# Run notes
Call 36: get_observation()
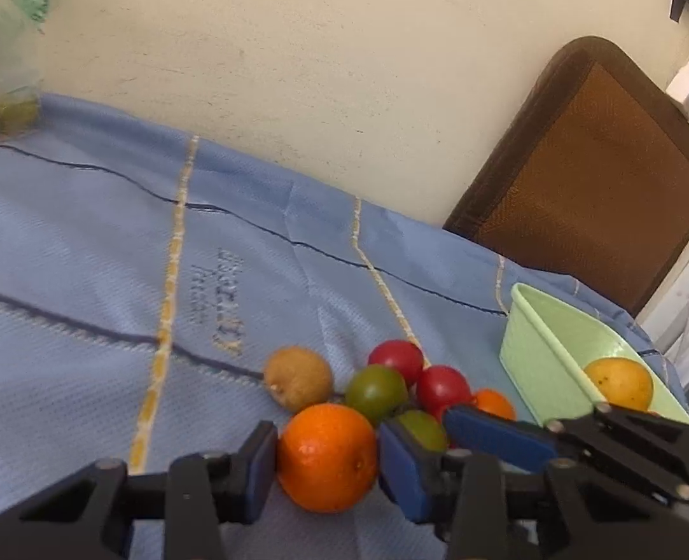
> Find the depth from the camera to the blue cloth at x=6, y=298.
The depth is 0.160 m.
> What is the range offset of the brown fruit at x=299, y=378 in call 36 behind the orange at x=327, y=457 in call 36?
My estimate is 0.048 m.
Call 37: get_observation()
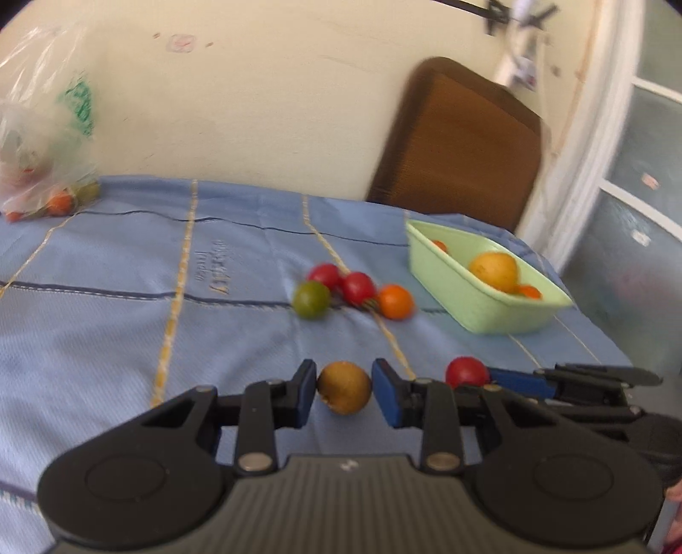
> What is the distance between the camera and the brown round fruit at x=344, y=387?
0.140 m or so.
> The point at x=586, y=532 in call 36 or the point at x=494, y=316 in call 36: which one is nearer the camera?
Should be the point at x=586, y=532 in call 36.
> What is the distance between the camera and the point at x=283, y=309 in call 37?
The point at x=283, y=309 in call 37 sits about 0.230 m away.
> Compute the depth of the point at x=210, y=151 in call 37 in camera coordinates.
Depth: 0.371 m.
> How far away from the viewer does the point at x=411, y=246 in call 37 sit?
That's 0.349 m.
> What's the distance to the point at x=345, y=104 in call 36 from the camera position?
The point at x=345, y=104 in call 36 sits about 0.400 m away.
